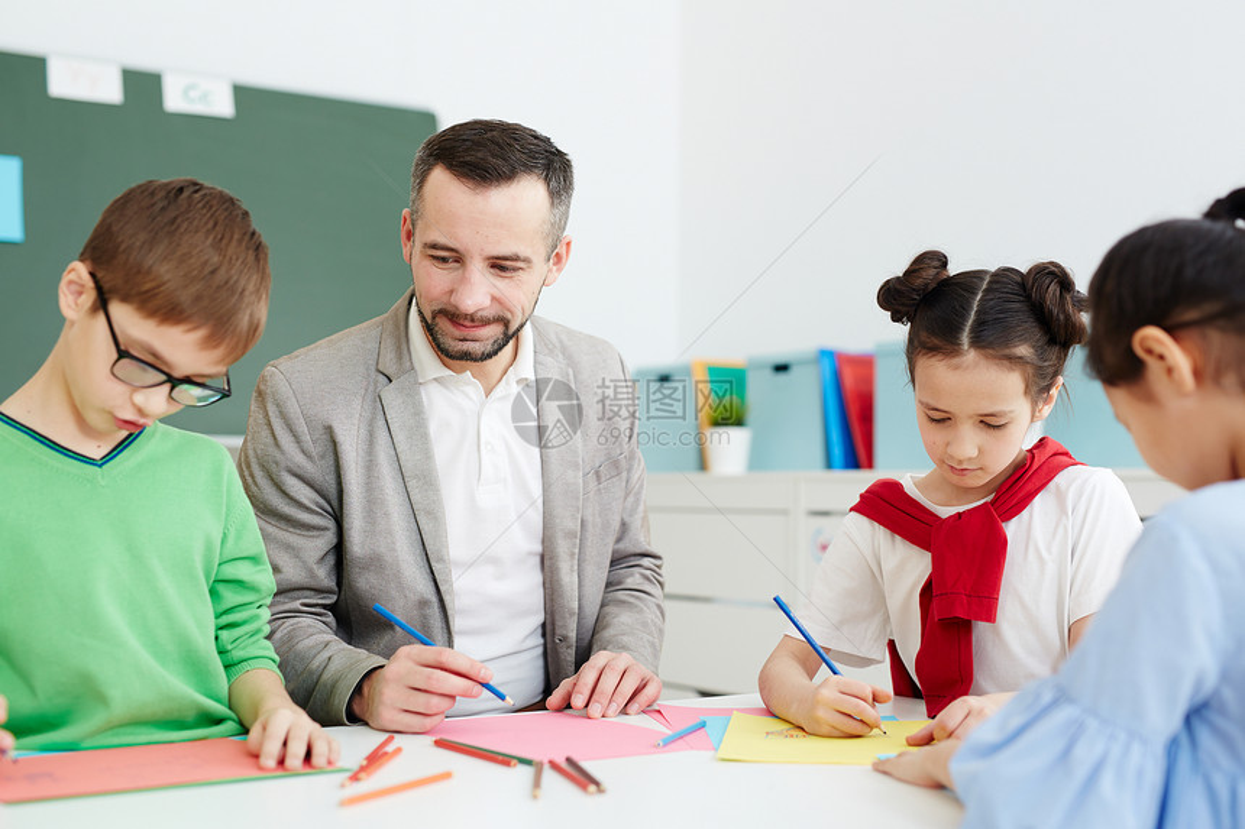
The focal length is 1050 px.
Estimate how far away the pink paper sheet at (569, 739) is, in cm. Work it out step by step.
Edges: (430, 733), (708, 743)
Real span across the view ≈ 27.8 cm
Apparent span = √((708 − 430)² + (743 − 733)²) = 278 px
Depth = focal length × real span ÷ apparent span = 1050 × 27.8 ÷ 278 = 105.0 cm
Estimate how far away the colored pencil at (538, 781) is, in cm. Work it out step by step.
Edges: (539, 759), (537, 799)
Real span across the view ≈ 3.3 cm
Apparent span = √((539 − 537)² + (799 − 759)²) = 40 px
Depth = focal length × real span ÷ apparent span = 1050 × 3.3 ÷ 40 = 86.6 cm
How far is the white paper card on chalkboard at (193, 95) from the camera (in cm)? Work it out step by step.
Edges: (161, 91), (234, 99)
Real span across the view ≈ 17.9 cm
Apparent span = √((234 − 161)² + (99 − 91)²) = 73 px
Depth = focal length × real span ÷ apparent span = 1050 × 17.9 ÷ 73 = 257.5 cm
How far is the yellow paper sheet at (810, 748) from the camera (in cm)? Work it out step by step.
Edges: (721, 739), (911, 749)
Real span across the view ≈ 18.3 cm
Apparent span = √((911 − 721)² + (749 − 739)²) = 190 px
Depth = focal length × real span ÷ apparent span = 1050 × 18.3 ÷ 190 = 101.1 cm
